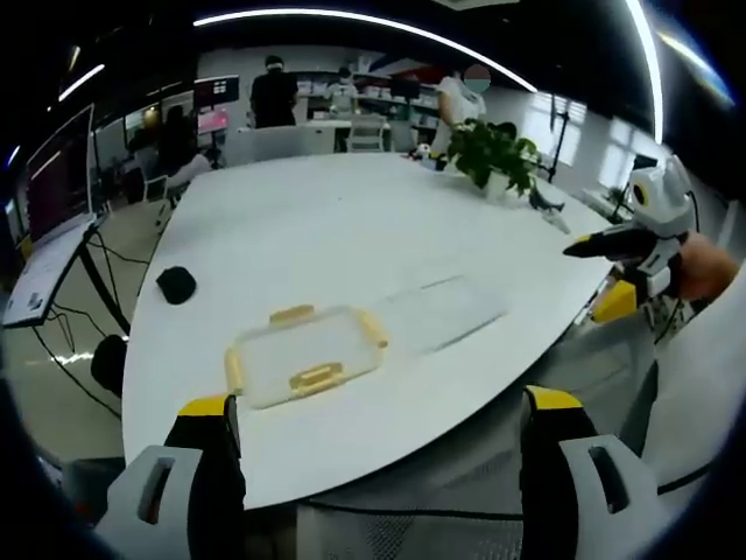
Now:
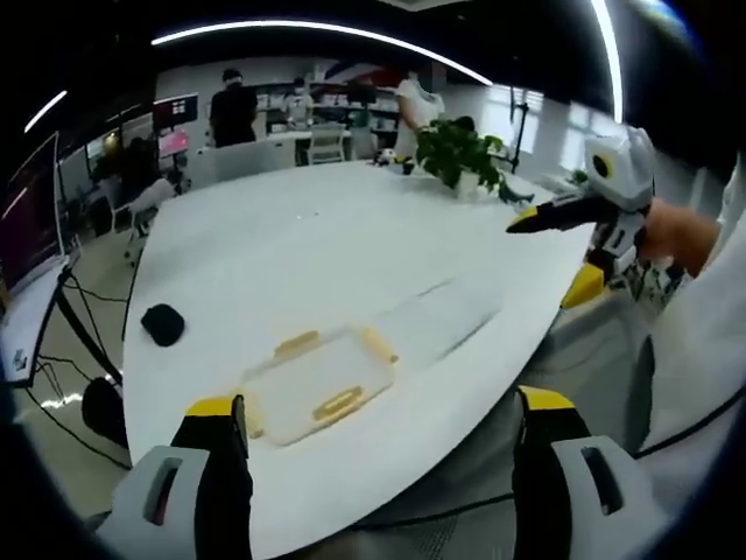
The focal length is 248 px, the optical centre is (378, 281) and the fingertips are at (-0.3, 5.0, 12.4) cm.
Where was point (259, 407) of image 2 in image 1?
[242, 368]
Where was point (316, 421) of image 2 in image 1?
[293, 390]
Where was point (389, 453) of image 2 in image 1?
[359, 435]
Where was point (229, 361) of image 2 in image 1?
[229, 322]
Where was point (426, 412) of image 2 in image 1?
[405, 401]
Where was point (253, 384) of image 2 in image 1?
[245, 347]
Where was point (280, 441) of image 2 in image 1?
[257, 404]
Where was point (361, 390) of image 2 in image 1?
[342, 367]
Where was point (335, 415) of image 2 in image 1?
[313, 387]
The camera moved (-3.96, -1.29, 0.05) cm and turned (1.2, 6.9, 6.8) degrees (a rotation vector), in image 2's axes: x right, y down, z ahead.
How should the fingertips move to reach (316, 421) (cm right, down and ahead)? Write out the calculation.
Match in image 1: (293, 390)
Lens distortion: noticeable, but triangulation still works here
Without the rotation = (293, 390) rotated by (-1.2, -6.9, -6.8) degrees = (272, 413)
Shift in x = 272 - 316 = -44 px
Pixels from centre = 272 - 378 = -106 px
Depth = (focal length × move right - pixels from centre × move ahead) / shift = (248 × (-3.96) - (-106) × 0.05) / (-44) = (-982.08 - (-5.3)) / (-44) = -976.78 / (-44) = 22.2 cm
Right of the camera ≈ -6.5 cm
Down from the camera ≈ 14.6 cm
Offset = (right, down, depth) - fingertips = (-6.5, 14.6, 22.2) - (-0.3, 5.0, 12.4) = (-6.2, 9.6, 9.8) cm
Would closing now pinch that exact spot? no
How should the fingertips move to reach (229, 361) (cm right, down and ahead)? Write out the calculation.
Match in image 1: (229, 322)
Lens distortion: too large to triangulate
Depth by eye ≈ 27.3 cm
Right of the camera ≈ -19.9 cm
Down from the camera ≈ 10.6 cm
Offset = (right, down, depth) - fingertips = (-19.9, 10.6, 27.3) - (-0.3, 5.0, 12.4) = (-19.6, 5.6, 14.9) cm
Would closing now pinch that exact spot? no
